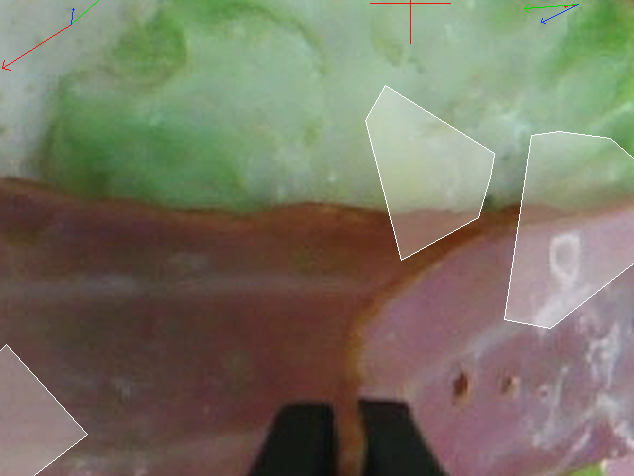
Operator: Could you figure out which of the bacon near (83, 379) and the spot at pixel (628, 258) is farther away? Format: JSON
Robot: {"value": "spot at pixel (628, 258)"}
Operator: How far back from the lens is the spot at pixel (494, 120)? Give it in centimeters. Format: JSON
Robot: {"value_cm": 16.5}
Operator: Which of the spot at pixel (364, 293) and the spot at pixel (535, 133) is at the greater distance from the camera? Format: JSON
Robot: {"value": "spot at pixel (535, 133)"}
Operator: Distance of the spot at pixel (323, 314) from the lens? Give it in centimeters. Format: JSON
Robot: {"value_cm": 14.4}
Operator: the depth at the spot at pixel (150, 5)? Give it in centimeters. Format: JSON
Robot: {"value_cm": 13.8}
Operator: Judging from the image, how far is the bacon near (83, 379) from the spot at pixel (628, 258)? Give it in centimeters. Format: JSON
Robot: {"value_cm": 8.5}
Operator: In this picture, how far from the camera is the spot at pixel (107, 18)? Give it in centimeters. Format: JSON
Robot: {"value_cm": 13.5}
